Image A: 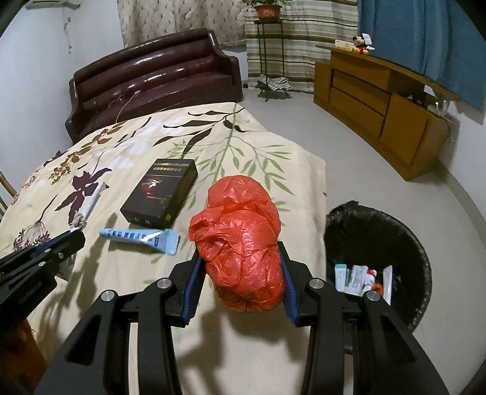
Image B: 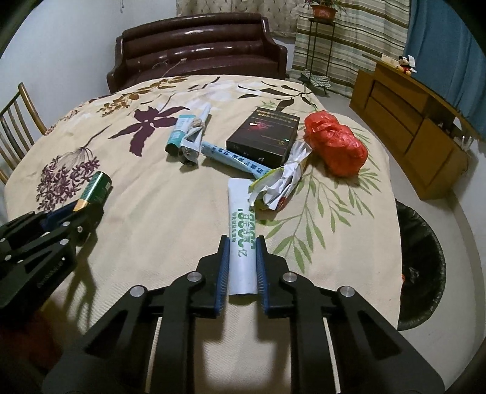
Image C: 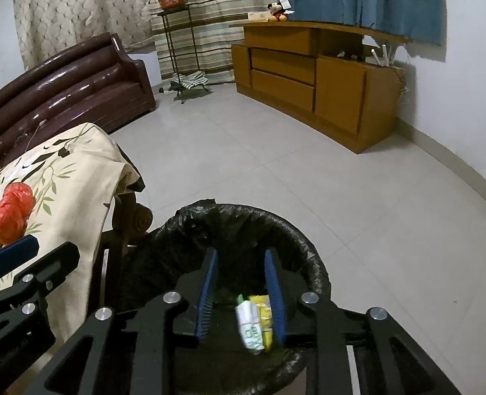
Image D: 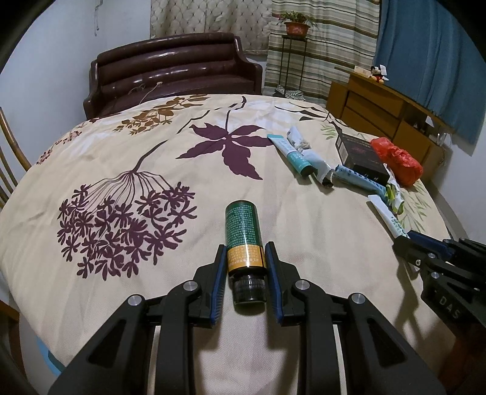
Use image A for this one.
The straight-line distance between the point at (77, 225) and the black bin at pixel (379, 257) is 45.6 centimetres.
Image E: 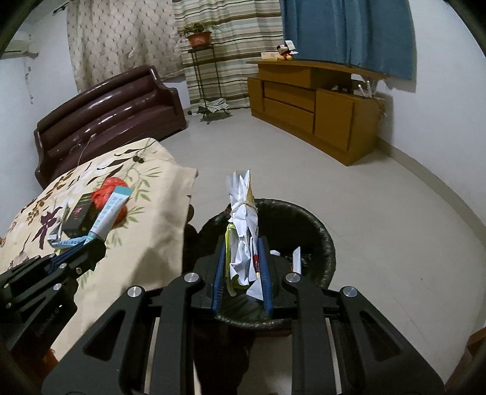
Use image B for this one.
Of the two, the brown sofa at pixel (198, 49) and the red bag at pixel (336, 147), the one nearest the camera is the red bag.
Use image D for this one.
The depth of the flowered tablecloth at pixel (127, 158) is 19.5 centimetres.
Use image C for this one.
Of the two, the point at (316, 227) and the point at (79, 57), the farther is the point at (79, 57).
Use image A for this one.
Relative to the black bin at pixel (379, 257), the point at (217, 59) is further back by 152.4 centimetres.
